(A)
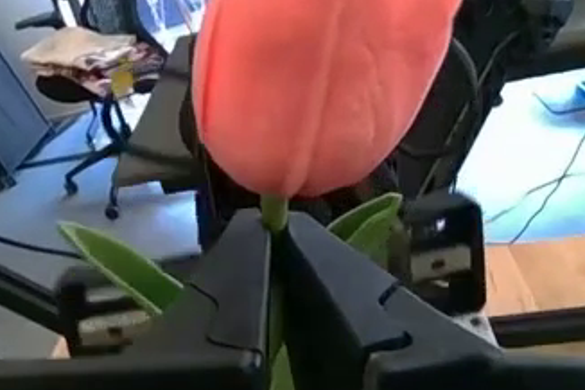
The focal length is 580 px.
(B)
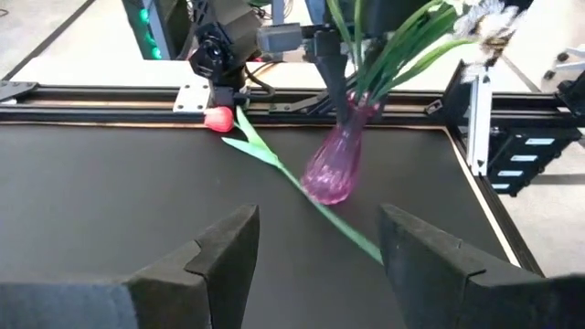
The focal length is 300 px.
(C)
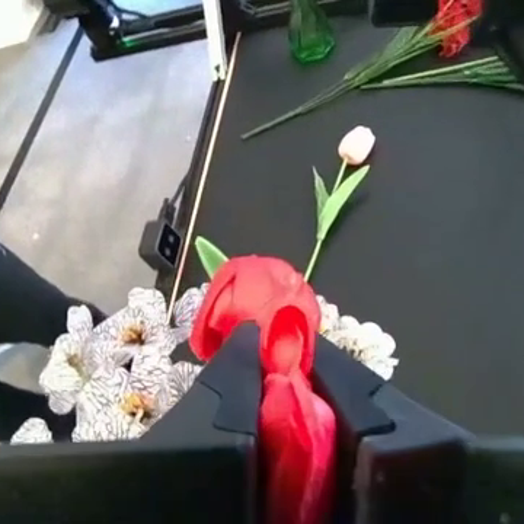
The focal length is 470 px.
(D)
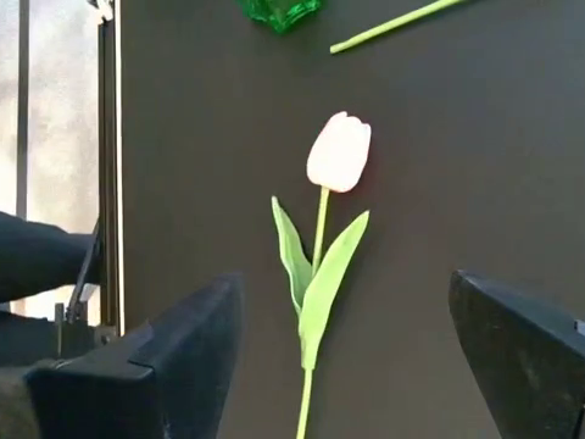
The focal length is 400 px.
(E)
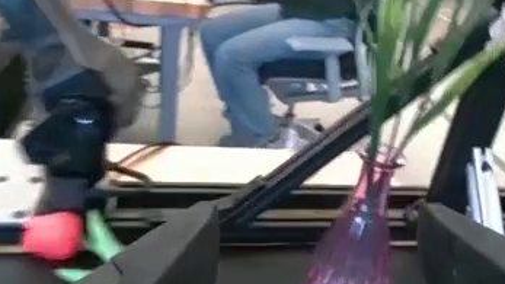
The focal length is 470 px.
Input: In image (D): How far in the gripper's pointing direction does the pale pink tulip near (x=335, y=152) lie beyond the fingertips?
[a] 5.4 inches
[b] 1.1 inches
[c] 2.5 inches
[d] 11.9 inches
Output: a
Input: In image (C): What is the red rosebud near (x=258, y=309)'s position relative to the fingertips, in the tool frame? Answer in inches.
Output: 0.3 inches to the left, 0.4 inches up, 0.1 inches back
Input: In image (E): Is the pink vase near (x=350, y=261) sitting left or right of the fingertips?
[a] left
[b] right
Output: b
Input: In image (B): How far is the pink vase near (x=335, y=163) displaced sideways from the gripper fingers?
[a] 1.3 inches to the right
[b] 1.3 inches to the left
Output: a
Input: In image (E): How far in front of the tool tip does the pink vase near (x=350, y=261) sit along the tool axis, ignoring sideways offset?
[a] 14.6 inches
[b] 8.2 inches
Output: b
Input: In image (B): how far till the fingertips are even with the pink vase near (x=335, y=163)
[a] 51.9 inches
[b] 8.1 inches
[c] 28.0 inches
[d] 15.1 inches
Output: b
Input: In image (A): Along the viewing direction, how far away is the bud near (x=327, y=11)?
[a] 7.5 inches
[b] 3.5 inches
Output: b
